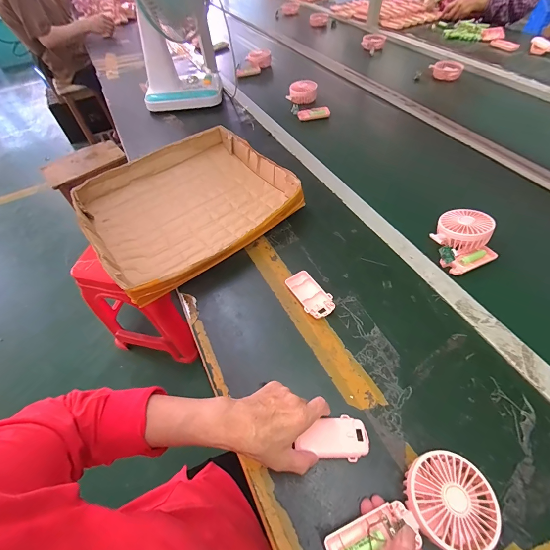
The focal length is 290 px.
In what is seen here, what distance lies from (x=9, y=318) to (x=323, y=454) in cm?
148.3

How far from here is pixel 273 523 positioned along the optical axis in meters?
0.337

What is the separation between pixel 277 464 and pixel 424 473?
6.42 inches

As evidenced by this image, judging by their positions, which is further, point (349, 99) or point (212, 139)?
point (349, 99)

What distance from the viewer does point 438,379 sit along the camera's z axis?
1.381ft

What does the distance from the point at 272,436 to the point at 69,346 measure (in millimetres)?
1157

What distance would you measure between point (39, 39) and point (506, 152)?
5.873 feet

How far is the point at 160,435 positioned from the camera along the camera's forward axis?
0.305 meters

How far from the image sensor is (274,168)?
656 mm

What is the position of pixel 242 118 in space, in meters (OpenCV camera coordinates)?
(-0.100, -0.477, 0.890)

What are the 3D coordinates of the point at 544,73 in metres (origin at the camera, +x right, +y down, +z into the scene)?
(0.844, -0.630, 0.914)

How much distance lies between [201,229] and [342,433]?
17.93 inches

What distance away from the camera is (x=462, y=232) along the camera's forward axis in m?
0.525

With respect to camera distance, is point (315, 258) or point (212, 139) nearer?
point (315, 258)

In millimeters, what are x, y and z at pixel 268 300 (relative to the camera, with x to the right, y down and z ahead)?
(-12, 45, 510)

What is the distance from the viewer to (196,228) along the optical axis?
62.0 centimetres

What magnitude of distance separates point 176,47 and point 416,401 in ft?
5.160

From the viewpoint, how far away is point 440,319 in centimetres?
47.2

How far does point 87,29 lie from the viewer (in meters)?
1.330

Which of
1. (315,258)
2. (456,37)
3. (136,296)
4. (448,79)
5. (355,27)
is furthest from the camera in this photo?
(355,27)

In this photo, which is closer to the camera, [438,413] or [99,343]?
[438,413]

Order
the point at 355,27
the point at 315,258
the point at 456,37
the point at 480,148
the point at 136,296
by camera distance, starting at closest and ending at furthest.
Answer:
the point at 136,296 → the point at 315,258 → the point at 480,148 → the point at 456,37 → the point at 355,27

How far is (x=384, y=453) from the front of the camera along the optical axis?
1.221 ft
